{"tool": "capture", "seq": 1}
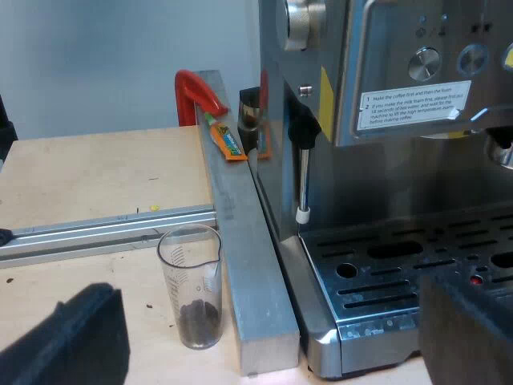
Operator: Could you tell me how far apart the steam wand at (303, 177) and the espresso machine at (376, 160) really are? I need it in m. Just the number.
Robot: 0.074
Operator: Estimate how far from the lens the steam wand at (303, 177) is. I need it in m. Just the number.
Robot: 0.437
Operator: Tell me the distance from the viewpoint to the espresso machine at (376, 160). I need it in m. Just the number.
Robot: 0.455
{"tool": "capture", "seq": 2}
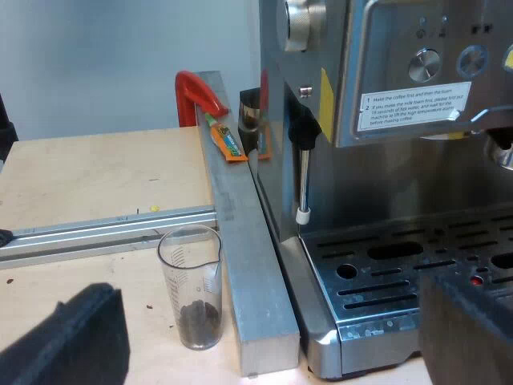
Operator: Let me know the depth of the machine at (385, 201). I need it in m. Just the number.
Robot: 0.485
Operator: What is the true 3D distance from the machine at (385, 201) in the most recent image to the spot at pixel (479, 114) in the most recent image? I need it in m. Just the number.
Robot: 0.186
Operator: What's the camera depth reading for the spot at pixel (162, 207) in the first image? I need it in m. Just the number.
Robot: 0.608
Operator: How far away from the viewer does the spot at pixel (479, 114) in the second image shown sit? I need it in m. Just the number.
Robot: 0.308
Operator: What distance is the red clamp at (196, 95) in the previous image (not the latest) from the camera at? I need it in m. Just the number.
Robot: 0.709
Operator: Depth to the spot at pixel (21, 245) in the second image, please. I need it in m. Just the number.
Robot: 0.518
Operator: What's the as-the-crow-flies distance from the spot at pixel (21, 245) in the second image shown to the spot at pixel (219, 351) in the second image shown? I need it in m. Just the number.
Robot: 0.244
